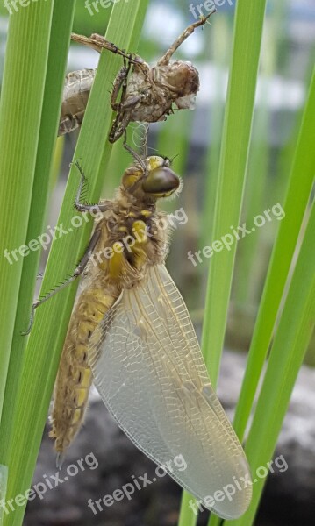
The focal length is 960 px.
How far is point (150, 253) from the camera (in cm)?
12.9
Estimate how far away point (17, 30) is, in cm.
8.6
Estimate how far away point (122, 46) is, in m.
0.099
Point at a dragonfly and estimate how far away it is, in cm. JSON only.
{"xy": [144, 344], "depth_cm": 12.9}
